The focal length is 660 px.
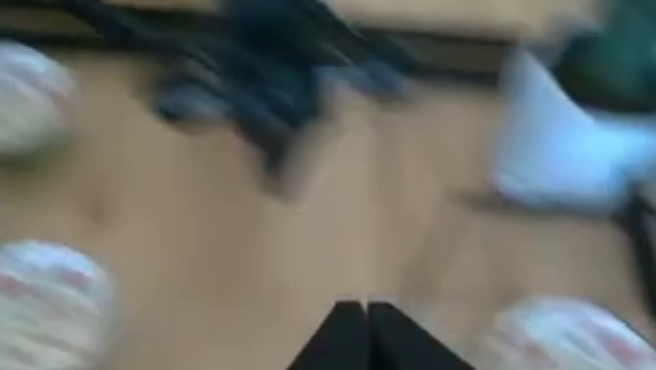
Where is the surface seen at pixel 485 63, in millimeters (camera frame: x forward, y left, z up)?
(788, -182, 139)

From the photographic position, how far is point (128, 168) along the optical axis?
0.673 metres

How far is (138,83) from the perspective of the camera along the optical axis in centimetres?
75.9

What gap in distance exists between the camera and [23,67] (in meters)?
0.663

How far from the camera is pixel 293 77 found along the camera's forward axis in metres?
0.498

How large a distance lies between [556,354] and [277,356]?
22.2cm

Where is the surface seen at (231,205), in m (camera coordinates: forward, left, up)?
(0.654, 0.097, -0.021)

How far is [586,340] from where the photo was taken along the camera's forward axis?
0.476 m

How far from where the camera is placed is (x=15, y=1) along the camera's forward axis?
0.772m

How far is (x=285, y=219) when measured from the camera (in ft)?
2.130

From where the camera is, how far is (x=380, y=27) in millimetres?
790

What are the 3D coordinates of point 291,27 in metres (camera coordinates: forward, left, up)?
(0.492, 0.028, 0.114)

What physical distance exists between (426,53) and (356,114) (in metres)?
0.109

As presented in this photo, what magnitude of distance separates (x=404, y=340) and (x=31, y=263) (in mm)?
492

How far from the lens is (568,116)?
23.13 inches
